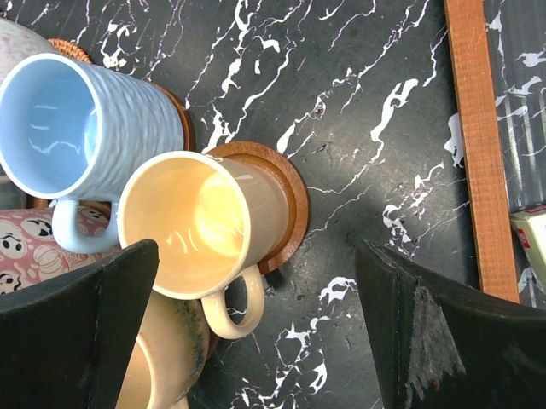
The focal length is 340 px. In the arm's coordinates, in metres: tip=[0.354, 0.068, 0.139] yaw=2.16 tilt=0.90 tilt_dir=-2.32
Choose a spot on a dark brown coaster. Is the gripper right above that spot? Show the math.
Dark brown coaster: at (289, 192)
Where the gripper would land: (300, 227)
Gap right in the image: about -0.008 m
Gap up in the image: about 0.027 m
Image right, in the arm's axes = (cos(yaw), sin(yaw)) = (cos(2.16), sin(2.16)) = (-0.556, 0.831)
Image up, in the arm's axes = (-sin(yaw), cos(yaw)) = (-0.831, -0.556)
Move = gap right * image right + gap up * image up = -0.008 * (-0.556, 0.831) + 0.027 * (-0.831, -0.556) = (-0.018, -0.022) m
Goal = tip + move = (0.354, 0.068) + (-0.018, -0.022) = (0.336, 0.046) m
Length of the move = sqrt((-0.018)^2 + (-0.022)^2) = 0.028 m
Lined up (within 0.02 m)? 0.028 >= 0.02, so no
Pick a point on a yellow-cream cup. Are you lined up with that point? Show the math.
Yellow-cream cup: at (197, 225)
Where the gripper would land: (300, 227)
Gap right in the image: about -0.061 m
Gap up in the image: about 0.005 m
Image right, in the arm's axes = (cos(yaw), sin(yaw)) = (cos(2.16), sin(2.16)) = (-0.556, 0.831)
Image up, in the arm's axes = (-sin(yaw), cos(yaw)) = (-0.831, -0.556)
Move = gap right * image right + gap up * image up = -0.061 * (-0.556, 0.831) + 0.005 * (-0.831, -0.556) = (0.030, -0.053) m
Goal = tip + move = (0.354, 0.068) + (0.030, -0.053) = (0.384, 0.015) m
Length of the move = sqrt(0.030^2 + (-0.053)^2) = 0.061 m
Lined up (within 0.02 m)? 0.061 >= 0.02, so no
